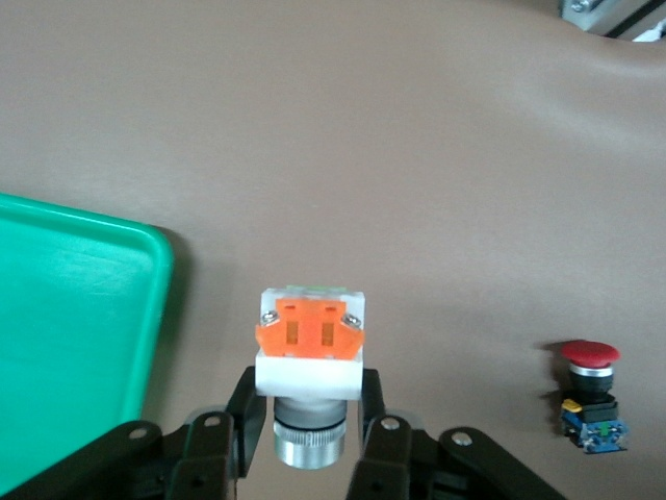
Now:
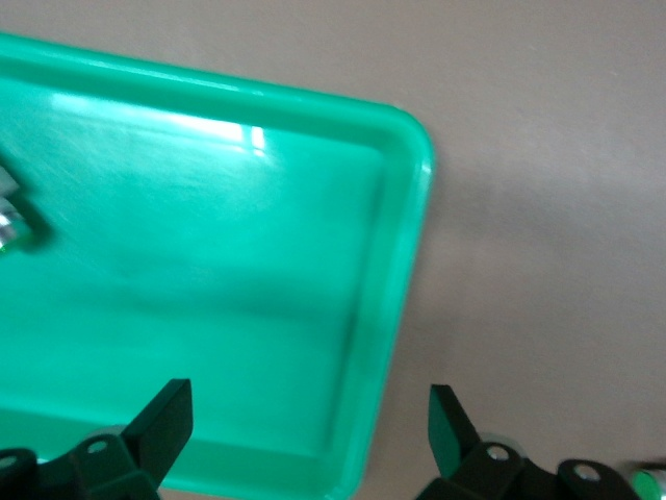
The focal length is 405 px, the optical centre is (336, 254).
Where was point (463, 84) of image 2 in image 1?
[209, 209]
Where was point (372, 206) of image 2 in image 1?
[142, 293]
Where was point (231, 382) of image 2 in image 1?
[21, 439]
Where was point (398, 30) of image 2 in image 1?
[162, 173]
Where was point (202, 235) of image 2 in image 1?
[11, 311]
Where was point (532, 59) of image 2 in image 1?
[256, 195]
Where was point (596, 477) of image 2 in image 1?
on the gripper
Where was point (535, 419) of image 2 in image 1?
[285, 481]
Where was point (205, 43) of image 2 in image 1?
[30, 176]
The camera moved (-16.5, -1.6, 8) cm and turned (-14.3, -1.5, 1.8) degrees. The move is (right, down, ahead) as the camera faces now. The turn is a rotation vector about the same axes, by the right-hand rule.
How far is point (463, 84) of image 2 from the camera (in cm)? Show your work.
In image 1: (209, 209)
Lens distortion: small
With the camera's turn undone = (209, 209) rotated by (14.3, 1.5, -1.8) degrees = (210, 106)
Parallax in x = 210 - 463 = -253 px
Pixels from centre = 210 - 336 = -126 px
Depth = (focal length · move right - pixels from centre · move ahead) / parallax = (405 · (-16.5) - (-126) · 8) / (-253) = (-6682.5 - (-1008)) / (-253) = -5674.5 / (-253) = 22.4 cm
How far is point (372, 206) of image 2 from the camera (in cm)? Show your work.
In image 1: (142, 293)
Lens distortion: small
With the camera's turn undone = (142, 293) rotated by (14.3, 1.5, -1.8) degrees = (154, 197)
Parallax in x = 154 - 372 = -218 px
Pixels from centre = 154 - 336 = -182 px
Depth = (focal length · move right - pixels from centre · move ahead) / parallax = (405 · (-16.5) - (-182) · 8) / (-218) = (-6682.5 - (-1456)) / (-218) = -5226.5 / (-218) = 24.0 cm
